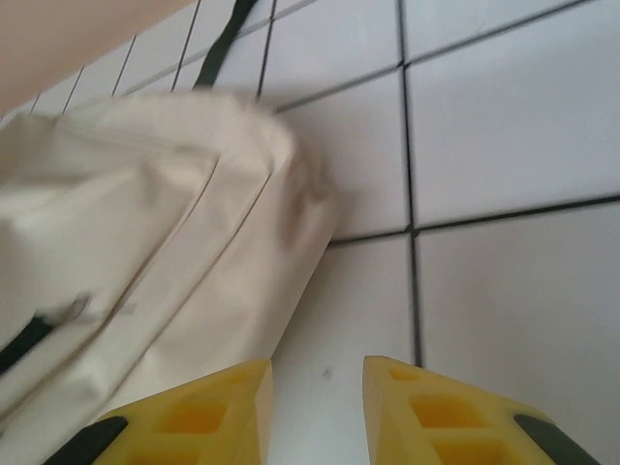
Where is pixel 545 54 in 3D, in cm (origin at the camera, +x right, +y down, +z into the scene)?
(10.4, -8.0, 16.7)

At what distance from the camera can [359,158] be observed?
0.20m

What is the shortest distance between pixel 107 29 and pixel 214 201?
0.41m

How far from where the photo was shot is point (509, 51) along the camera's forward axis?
177 mm

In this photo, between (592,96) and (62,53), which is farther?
(62,53)

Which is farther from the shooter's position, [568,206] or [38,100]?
[38,100]

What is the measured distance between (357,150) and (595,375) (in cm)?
13.4

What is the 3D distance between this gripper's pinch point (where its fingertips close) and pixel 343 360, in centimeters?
6.5

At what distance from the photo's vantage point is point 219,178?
0.21 m

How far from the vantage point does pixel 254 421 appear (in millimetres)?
71

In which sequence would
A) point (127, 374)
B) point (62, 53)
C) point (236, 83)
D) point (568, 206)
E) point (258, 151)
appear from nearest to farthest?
point (568, 206) → point (127, 374) → point (258, 151) → point (236, 83) → point (62, 53)

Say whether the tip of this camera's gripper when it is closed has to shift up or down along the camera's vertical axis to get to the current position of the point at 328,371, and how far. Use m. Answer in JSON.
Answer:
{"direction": "down", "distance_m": 0.021}

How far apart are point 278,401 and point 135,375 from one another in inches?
2.49

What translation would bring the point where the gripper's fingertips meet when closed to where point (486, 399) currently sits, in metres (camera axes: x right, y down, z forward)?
(0.030, -0.005, -0.025)

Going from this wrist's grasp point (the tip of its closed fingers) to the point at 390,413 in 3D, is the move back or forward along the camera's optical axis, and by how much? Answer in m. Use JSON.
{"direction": "back", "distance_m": 0.029}

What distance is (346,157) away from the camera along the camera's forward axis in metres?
0.20

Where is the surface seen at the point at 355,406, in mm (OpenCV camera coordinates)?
(17, 65, 145)

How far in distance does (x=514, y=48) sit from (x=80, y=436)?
0.21 m

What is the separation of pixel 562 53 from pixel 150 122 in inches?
9.32

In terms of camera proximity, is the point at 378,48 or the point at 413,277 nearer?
the point at 413,277

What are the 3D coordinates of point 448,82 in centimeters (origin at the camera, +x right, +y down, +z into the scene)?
(6.8, -7.6, 18.7)

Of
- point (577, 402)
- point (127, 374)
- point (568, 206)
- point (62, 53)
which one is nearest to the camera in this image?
point (577, 402)

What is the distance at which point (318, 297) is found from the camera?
0.17 meters

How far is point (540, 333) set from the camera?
126 mm

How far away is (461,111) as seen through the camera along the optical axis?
0.578 ft

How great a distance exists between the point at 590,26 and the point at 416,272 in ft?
0.42

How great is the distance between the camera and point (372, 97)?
0.681 feet
